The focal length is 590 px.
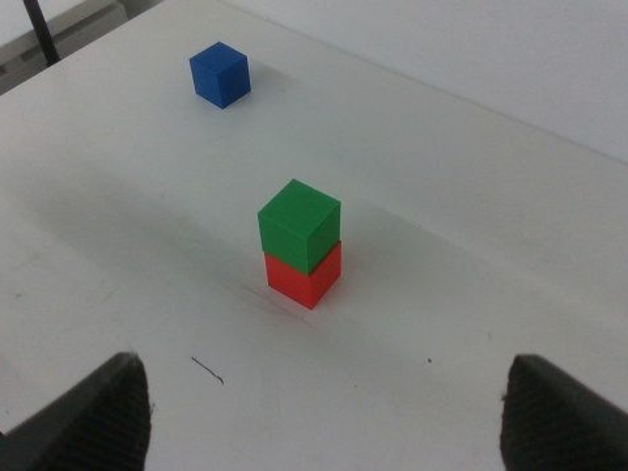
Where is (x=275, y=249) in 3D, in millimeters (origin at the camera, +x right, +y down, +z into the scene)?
(-33, 12, 509)

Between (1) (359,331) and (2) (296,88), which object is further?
(2) (296,88)

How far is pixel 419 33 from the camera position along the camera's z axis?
733 millimetres

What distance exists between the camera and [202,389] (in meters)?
0.49

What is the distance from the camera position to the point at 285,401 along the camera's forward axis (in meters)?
0.49

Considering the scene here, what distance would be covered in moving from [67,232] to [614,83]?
58.6cm

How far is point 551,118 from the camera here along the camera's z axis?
69.6 cm

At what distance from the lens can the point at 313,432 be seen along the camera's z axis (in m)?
0.47

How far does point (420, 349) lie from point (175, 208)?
293 millimetres

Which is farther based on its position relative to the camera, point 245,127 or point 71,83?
point 71,83

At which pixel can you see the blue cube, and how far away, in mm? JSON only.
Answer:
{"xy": [220, 75], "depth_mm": 702}

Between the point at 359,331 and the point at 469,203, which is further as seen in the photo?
the point at 469,203

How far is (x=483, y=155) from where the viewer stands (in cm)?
69.1

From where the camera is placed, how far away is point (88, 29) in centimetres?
95.8

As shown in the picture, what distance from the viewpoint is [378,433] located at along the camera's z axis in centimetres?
47.1

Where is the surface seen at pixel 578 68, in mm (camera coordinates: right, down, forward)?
(279, -176, 641)

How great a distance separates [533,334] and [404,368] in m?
0.12

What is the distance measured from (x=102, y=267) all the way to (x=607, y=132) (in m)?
0.56
